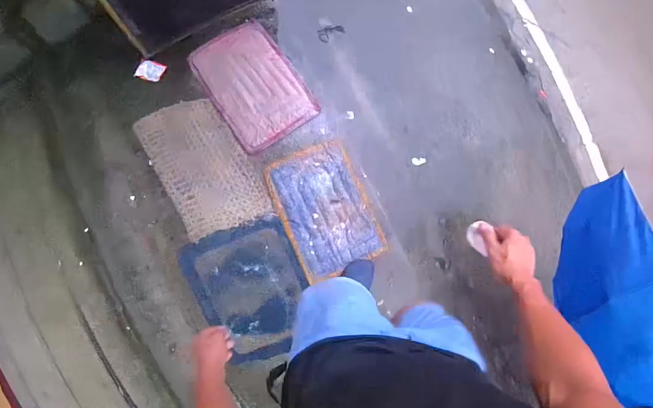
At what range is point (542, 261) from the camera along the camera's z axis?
4.822 ft

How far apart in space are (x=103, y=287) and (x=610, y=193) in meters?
1.684

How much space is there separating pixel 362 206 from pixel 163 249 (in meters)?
0.744

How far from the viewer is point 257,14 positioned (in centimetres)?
134.3

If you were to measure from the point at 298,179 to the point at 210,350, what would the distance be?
824mm

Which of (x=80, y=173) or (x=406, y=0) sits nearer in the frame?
(x=80, y=173)

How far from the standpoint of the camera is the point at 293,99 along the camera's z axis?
1.355m

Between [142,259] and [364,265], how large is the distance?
2.682 feet

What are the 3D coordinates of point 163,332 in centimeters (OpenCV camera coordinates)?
(-60.2, 45.9, 121.5)

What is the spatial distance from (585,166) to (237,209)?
1.740 metres

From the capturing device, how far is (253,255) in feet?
4.258

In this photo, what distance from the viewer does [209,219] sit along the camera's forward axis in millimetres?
1294

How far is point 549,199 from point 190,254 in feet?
5.036

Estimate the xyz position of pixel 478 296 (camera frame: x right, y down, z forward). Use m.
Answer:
(0.608, 0.372, 1.387)

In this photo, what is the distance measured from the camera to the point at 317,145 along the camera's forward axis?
1.361 m

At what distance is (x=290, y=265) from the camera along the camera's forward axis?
130.3 centimetres

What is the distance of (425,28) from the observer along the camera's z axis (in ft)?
4.942

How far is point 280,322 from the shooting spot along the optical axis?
4.230ft

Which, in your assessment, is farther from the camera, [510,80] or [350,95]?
[510,80]

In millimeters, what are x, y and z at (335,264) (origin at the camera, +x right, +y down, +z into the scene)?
(30, 215, 1316)

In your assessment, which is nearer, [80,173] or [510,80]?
[80,173]
